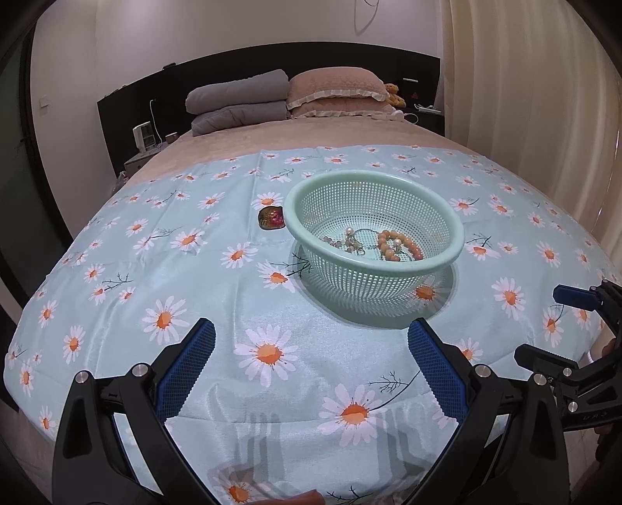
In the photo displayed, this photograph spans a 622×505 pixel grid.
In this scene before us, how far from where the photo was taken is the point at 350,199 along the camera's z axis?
35.1cm

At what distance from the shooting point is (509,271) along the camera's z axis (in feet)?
0.856

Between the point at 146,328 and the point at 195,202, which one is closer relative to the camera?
the point at 146,328

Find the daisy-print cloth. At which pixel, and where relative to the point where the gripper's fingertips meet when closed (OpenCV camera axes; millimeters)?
(218, 295), offset (-106, 14, 128)

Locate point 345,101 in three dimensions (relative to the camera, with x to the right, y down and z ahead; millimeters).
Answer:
(217, -952, 1285)

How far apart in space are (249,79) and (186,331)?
148.0 cm

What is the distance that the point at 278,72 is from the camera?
3.899 ft

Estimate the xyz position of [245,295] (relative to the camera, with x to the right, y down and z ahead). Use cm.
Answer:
(-7.2, 4.8, 25.8)

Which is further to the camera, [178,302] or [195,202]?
[195,202]

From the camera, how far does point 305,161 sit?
0.583 metres

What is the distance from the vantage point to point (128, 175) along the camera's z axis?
51.26 inches

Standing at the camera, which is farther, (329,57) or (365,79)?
(329,57)

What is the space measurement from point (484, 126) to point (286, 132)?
4.202 feet

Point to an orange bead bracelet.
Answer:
[397, 249]

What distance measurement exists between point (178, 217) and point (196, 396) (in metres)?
0.343

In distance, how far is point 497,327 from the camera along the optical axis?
0.205 m

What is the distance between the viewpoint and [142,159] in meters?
1.258

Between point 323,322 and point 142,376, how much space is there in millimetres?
189

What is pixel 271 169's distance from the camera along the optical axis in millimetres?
543
